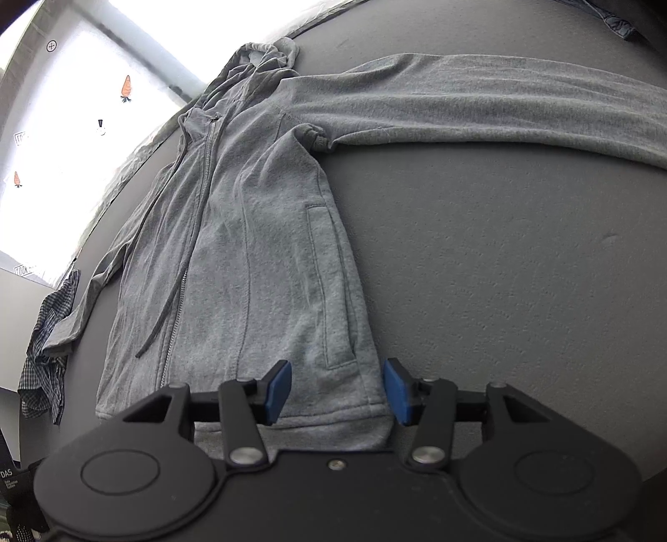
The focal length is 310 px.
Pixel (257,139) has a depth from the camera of 11.2 inches.
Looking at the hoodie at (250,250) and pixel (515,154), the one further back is the hoodie at (250,250).
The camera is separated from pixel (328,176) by 9.3 inches.
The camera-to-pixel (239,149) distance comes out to 11.5 inches.
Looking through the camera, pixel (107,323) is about 15.3 inches away.
